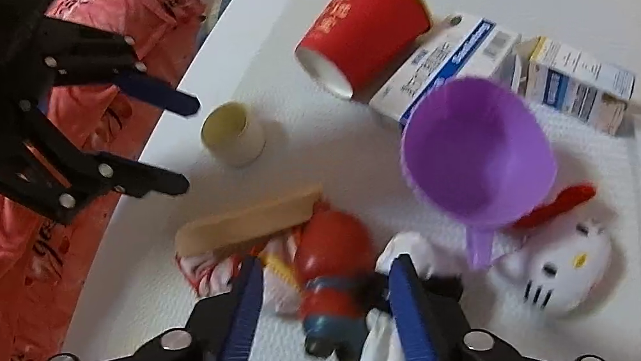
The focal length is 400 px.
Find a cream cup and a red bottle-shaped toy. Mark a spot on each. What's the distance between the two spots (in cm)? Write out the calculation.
Cream cup: pixel (234, 134), depth ≈ 27.1 cm
Red bottle-shaped toy: pixel (330, 285), depth ≈ 17.3 cm
Offset across the image ≈ 10.0 cm
Depth offset = 27.1 - 17.3 = 9.8 cm
Total distance = sqrt(offset across the image^2 + depth offset^2) = sqrt(10.0^2 + 9.8^2) = 14.0 cm
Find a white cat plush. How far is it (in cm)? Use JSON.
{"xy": [566, 265], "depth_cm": 15.1}
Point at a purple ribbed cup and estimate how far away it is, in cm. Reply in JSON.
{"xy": [477, 157], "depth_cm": 19.4}
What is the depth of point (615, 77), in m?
0.18
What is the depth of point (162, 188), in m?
0.20
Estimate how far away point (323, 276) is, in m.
0.18
